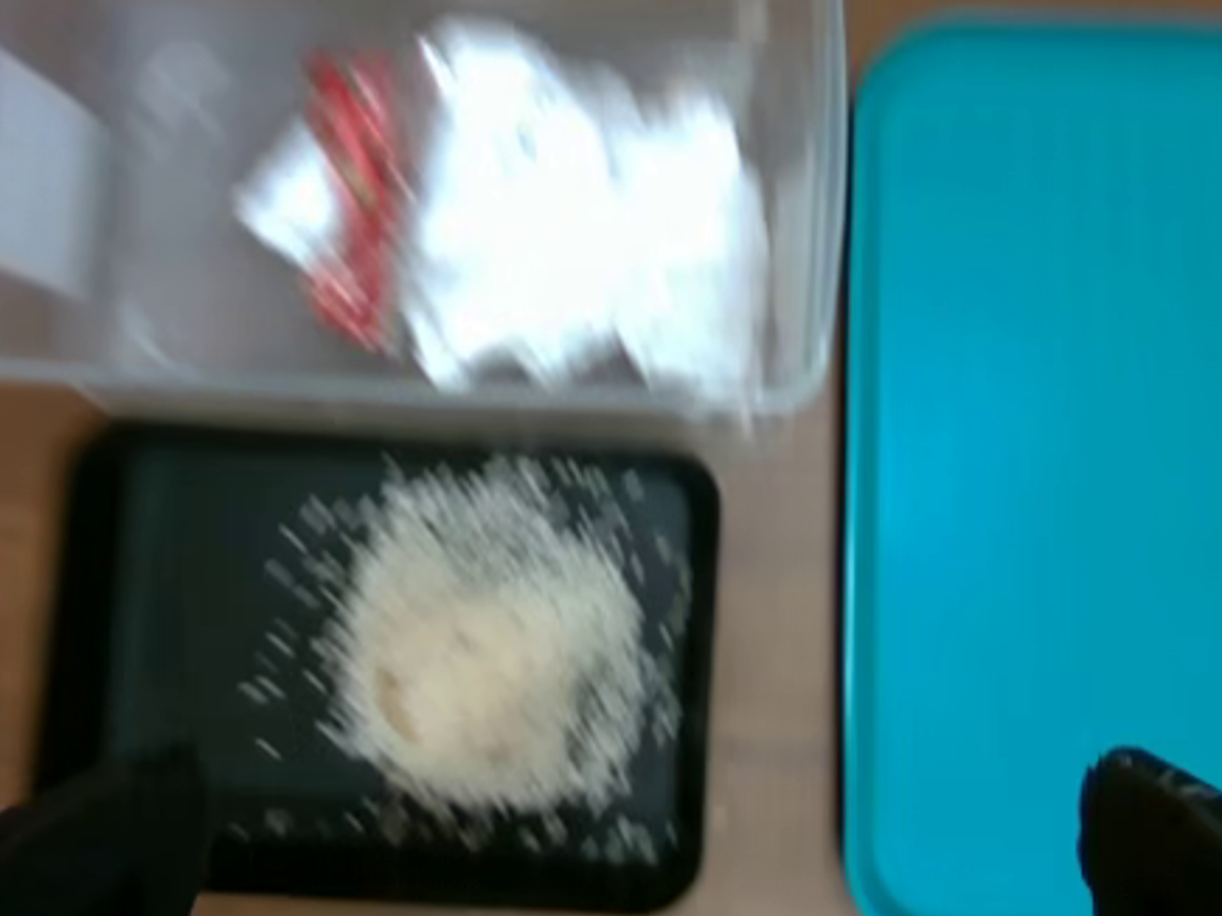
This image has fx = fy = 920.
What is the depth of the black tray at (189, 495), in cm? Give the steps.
Actual span ≈ 28.7 cm
Edge pixels: (50, 649), (706, 688)
Apparent span = sqrt((706 - 50)^2 + (688 - 649)^2) = 657 px
Distance = focal length * actual span / apparent span = 920 * 28.7 / 657 = 40.2 cm
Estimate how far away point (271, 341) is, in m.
0.411
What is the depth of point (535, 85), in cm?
39.1
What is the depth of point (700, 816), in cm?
39.4
